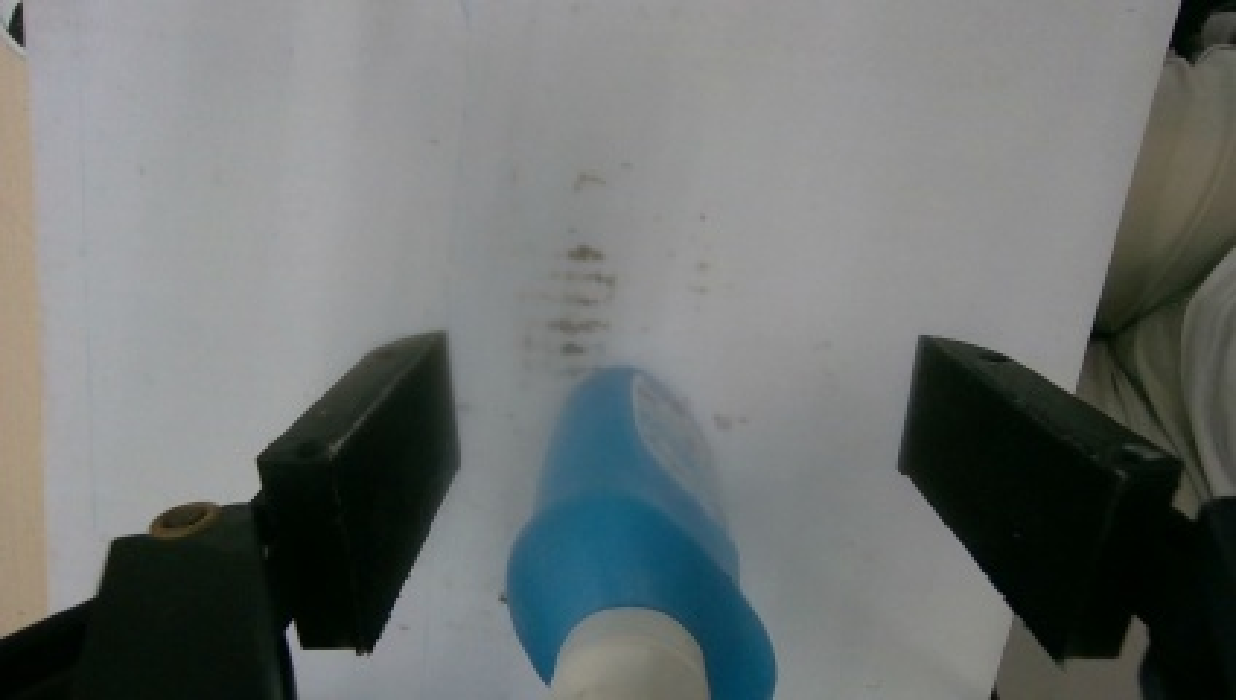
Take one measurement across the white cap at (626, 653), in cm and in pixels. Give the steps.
Actual size ≈ 2.8 cm
Edges: (561, 653), (701, 653)
Size in the image = 701 − 561 = 140 px
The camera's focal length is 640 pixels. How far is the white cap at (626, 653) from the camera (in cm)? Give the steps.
Depth = focal length × actual size ÷ size in the image = 640 × 2.8 ÷ 140 = 12.8 cm
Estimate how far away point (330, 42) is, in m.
0.280
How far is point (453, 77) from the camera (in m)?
0.281
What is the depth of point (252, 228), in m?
0.295
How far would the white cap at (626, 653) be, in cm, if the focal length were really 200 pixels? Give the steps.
Depth = focal length × actual size ÷ size in the image = 200 × 2.8 ÷ 140 = 4.0 cm
